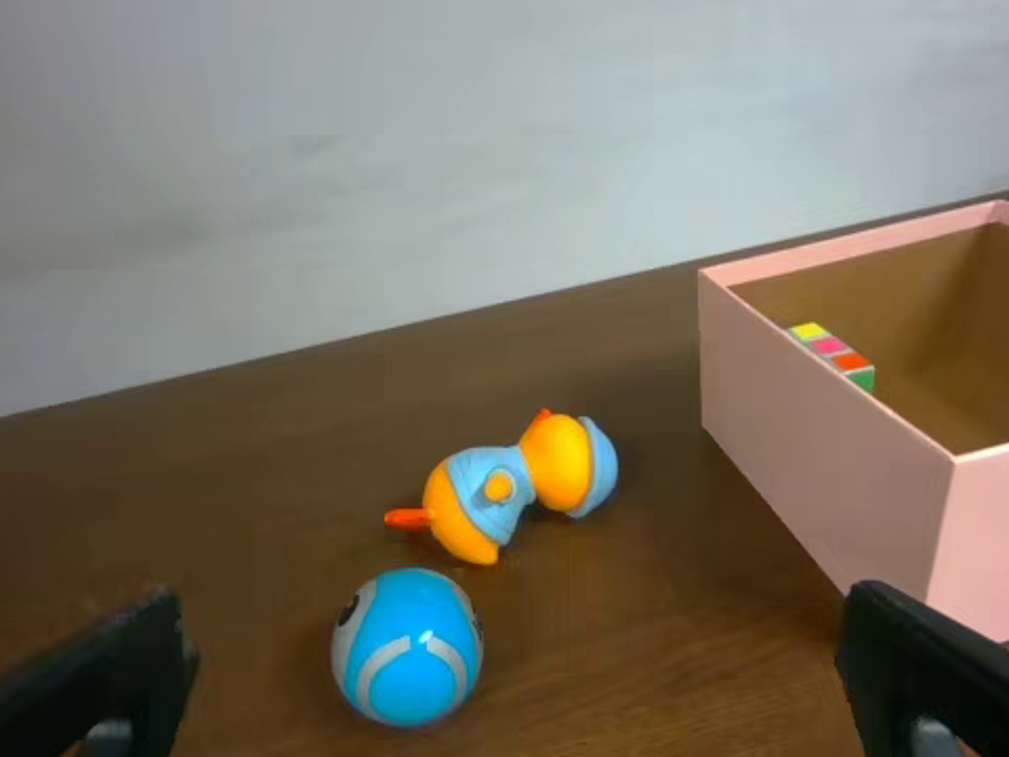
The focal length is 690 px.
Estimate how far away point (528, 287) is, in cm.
63.4
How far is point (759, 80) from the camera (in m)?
0.587
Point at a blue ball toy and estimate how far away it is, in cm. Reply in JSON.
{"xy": [408, 629], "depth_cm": 25.1}
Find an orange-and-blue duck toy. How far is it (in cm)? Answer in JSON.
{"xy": [553, 472], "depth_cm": 34.6}
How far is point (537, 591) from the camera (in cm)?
32.9
